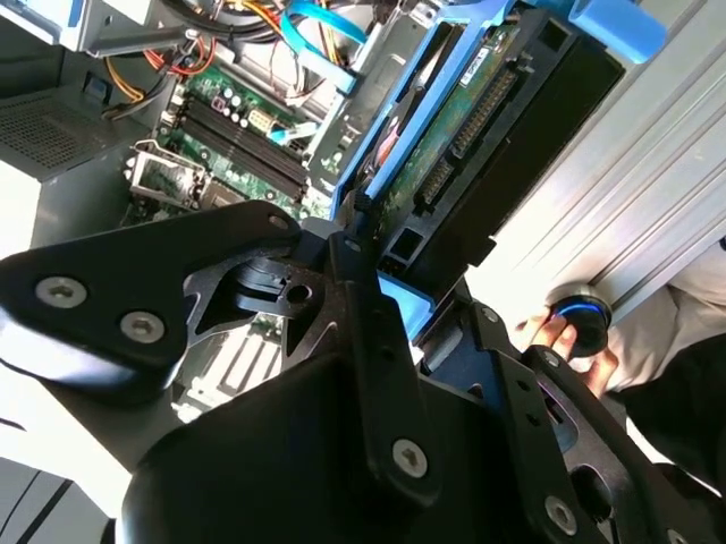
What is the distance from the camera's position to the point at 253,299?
0.359 feet

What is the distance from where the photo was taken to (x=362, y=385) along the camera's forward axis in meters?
0.074

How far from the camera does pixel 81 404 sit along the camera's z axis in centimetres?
6.5

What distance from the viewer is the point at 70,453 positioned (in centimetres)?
6.6

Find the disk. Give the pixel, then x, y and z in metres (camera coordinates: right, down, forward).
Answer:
[477, 102], at (0.028, -0.041, 0.109)

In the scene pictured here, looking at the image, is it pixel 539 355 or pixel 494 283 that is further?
pixel 494 283

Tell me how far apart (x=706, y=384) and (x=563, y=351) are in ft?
1.329

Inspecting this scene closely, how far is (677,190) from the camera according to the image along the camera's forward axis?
411 millimetres

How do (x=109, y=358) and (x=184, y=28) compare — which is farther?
(x=184, y=28)

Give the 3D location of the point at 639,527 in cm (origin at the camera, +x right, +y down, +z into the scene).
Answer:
(5.1, 4.7, 8.1)

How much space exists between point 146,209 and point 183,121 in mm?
113

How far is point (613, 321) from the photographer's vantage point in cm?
49.1

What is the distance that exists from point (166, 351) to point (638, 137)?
0.447m

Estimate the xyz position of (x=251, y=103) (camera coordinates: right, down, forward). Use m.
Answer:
(-0.101, -0.152, 0.409)

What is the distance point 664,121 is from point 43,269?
462 millimetres

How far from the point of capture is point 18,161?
0.323 metres

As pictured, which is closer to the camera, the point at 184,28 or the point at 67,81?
the point at 184,28

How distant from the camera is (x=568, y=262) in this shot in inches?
18.28
